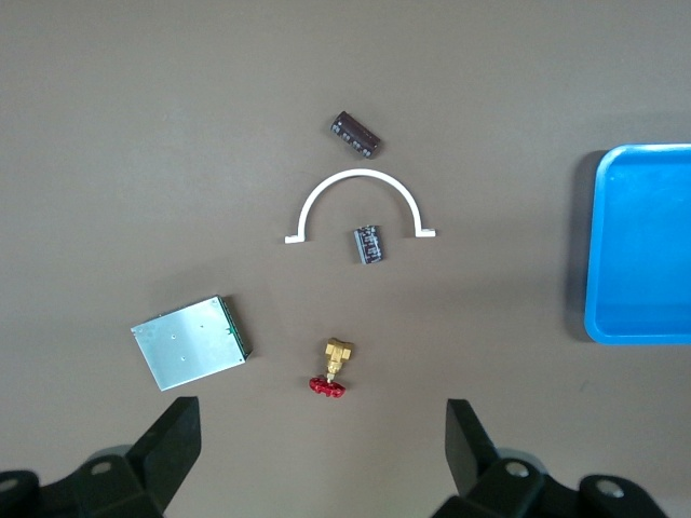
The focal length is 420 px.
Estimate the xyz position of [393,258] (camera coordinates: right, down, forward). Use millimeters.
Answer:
(62, -7, 579)

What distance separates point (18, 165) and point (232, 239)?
30.6 centimetres

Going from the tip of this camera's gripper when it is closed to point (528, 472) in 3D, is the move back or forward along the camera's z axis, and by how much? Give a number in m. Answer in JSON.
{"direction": "back", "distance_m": 0.061}

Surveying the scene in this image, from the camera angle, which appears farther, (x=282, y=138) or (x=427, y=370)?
(x=427, y=370)

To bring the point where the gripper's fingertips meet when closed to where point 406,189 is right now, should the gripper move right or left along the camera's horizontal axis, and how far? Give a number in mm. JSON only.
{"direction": "right", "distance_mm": 88}

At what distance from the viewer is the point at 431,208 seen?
1.860ft

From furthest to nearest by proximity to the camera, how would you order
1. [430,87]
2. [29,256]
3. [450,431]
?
1. [29,256]
2. [430,87]
3. [450,431]

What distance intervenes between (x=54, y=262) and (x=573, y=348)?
74.9cm

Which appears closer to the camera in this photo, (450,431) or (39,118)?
(450,431)

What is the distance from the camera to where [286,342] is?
1.974 ft

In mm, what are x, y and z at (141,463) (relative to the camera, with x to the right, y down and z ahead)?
(-57, 55, 114)

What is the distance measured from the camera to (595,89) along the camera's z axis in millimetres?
537

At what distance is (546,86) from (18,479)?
619mm

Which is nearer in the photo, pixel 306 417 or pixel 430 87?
pixel 430 87

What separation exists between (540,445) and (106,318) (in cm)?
66.6

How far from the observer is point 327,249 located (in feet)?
1.898

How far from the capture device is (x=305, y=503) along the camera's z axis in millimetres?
645

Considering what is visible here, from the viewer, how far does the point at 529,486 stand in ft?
0.322

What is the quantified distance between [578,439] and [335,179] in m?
0.524

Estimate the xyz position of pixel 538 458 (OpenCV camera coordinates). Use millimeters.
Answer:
(285, 293, 626)

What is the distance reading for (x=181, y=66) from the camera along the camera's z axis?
0.542 meters

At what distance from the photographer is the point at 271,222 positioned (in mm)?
574

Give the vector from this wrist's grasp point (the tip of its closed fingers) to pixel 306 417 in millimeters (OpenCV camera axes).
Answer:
(-53, 166, 456)

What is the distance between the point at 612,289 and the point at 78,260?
751mm

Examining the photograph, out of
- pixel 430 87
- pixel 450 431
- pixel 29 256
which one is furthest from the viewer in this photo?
pixel 29 256

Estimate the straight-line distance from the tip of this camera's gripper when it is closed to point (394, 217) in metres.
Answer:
0.431

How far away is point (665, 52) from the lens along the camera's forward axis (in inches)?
20.81
